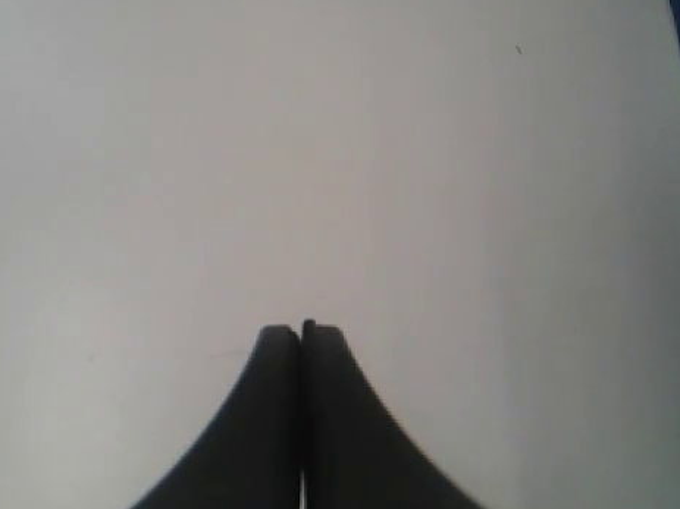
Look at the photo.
dist pixel (433, 448) to pixel (456, 62), in mm? No need to be exact. Number only.

215

distance from pixel (476, 418) to pixel (47, 376), in mm? No need to be exact. Number only.

214

How far away from the viewer does pixel (375, 131) sit, in mm? No need to be exact. Number only.

408

